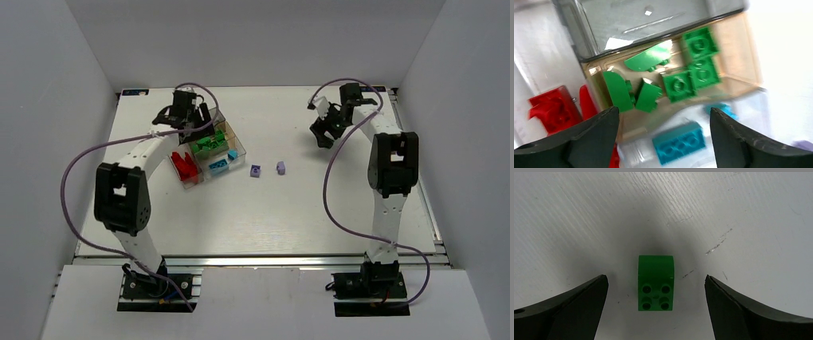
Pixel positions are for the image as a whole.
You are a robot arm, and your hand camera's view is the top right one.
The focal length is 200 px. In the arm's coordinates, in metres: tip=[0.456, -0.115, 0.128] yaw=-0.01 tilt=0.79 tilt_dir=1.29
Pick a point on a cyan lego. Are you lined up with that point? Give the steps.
Cyan lego: at (679, 142)
Where the gripper would land if lowered vertically: (649, 97)
Error right in the picture ~ 0.040 m
Error up in the picture ~ -0.061 m
Picture right, in the arm's axes = (cos(yaw), sin(yaw)) = (cos(-0.01), sin(-0.01)) = (1.000, -0.010)
Picture up, in the arm's axes = (-sin(yaw), cos(yaw)) = (0.010, 1.000)
Move = error right * picture right + error up * picture up = 0.040 * (1.000, -0.010) + (-0.061) * (0.010, 1.000) = (0.039, -0.061) m
New position = tip + move = (0.456, -0.115) + (0.039, -0.061) = (0.495, -0.176) m
Length of the move = sqrt(0.039**2 + (-0.061)**2) = 0.072 m
Lined up (within 0.02 m)? 0.072 >= 0.02, so no
